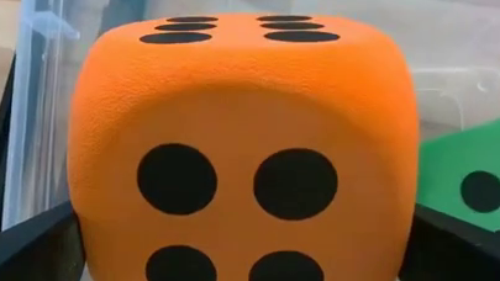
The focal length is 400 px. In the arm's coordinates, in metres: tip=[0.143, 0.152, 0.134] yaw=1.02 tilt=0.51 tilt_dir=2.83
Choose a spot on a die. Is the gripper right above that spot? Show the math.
Die: at (243, 125)
Where the gripper would land: (239, 211)
Gap right in the picture ≈ 0.002 m
Gap up in the picture ≈ 0.018 m
Picture right, in the arm's axes = (cos(yaw), sin(yaw)) = (cos(1.02), sin(1.02)) = (0.523, 0.852)
Picture up, in the arm's axes = (-sin(yaw), cos(yaw)) = (-0.852, 0.523)
Move = gap right * picture right + gap up * picture up = 0.002 * (0.523, 0.852) + 0.018 * (-0.852, 0.523) = (-0.014, 0.011) m
Goal = tip + move = (0.143, 0.152) + (-0.014, 0.011) = (0.129, 0.163) m
Length of the move = sqrt((-0.014)^2 + 0.011^2) = 0.018 m
Lined up (within 0.02 m)? 0.018 < 0.02, so yes
